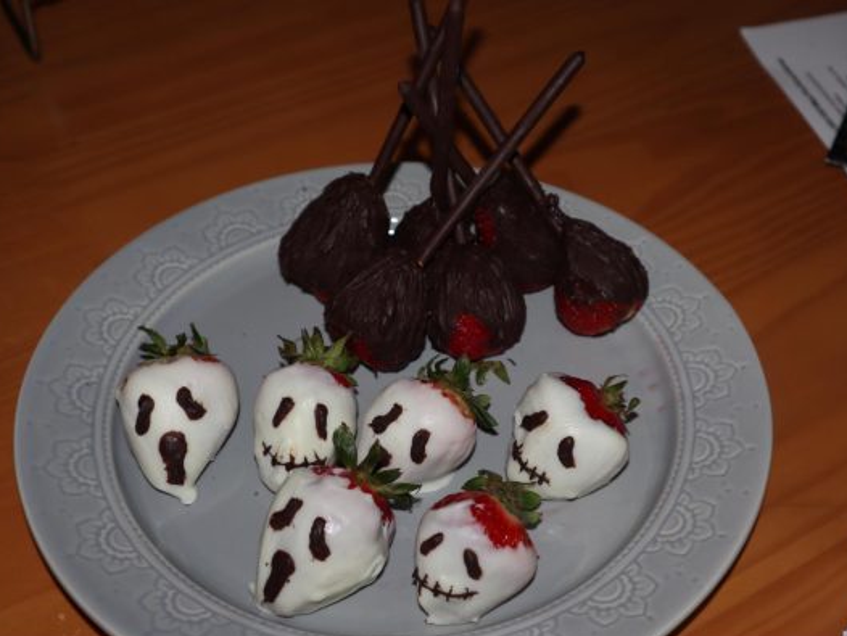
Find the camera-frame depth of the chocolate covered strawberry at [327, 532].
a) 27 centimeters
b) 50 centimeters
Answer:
b
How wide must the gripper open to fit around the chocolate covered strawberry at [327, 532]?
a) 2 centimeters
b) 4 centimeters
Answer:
b
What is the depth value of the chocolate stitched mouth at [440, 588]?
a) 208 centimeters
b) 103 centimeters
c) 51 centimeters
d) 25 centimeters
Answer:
c
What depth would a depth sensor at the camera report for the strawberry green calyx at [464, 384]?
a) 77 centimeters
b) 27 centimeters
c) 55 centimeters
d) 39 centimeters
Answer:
c
